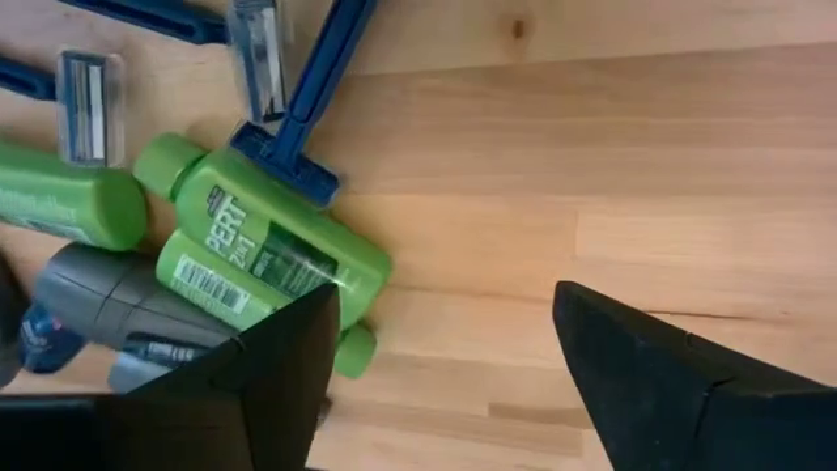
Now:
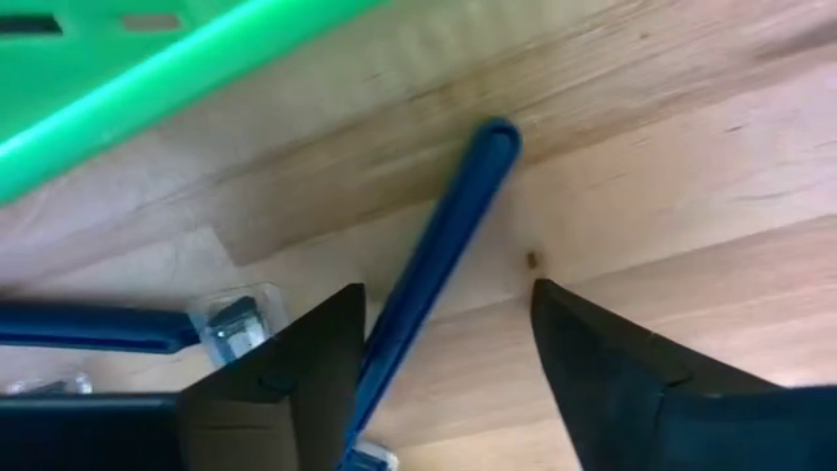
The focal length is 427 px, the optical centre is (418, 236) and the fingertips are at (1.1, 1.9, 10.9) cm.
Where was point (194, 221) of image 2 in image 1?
out of view
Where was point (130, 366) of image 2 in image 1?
[160, 58]
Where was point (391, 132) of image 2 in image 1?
out of view
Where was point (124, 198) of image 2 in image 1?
out of view
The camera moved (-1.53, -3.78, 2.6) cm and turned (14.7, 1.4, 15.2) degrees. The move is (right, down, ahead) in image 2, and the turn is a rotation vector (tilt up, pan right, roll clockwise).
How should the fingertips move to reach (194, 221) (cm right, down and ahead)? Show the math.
In image 1: out of view, so can't triangulate
Depth ≈ 10.9 cm
Right of the camera = (x − centre x) × depth / focal length = (194 − 418) × 10.9 / 427 = -5.7 cm
Down from the camera = (y − centre y) × depth / focal length = (221 − 236) × 10.9 / 427 = -0.4 cm
From the fingertips = (right, down, depth) − fingertips = (-5.7, -0.4, 10.9) − (1.1, 1.9, 10.9) = (-6.8, -2.3, 0.0) cm
Between the fingers? no
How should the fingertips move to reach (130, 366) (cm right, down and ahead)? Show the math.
In image 1: (160, 58)
Lens distortion: small
Corrected for the turn = (160, 58) rotated by (-14.7, -1.4, -15.2) degrees = (137, 244)
Disparity in y = 244 − 366 = -122 px
Pixels from centre = 244 − 236 = 8 px
Depth = (focal length × move down − pixels from centre × move ahead) / disparity = (427 × (-3.78) − 8 × 2.6) / (-122) = (-1614.06 − 20.8) / (-122) = -1634.86 / (-122) = 13.4 cm
Right of the camera ≈ -9.2 cm
Down from the camera ≈ 4.2 cm
From the fingertips = (right, down, depth) − fingertips = (-9.2, 4.2, 13.4) − (1.1, 1.9, 10.9) = (-10.3, 2.3, 2.5) cm
Between the fingers? no
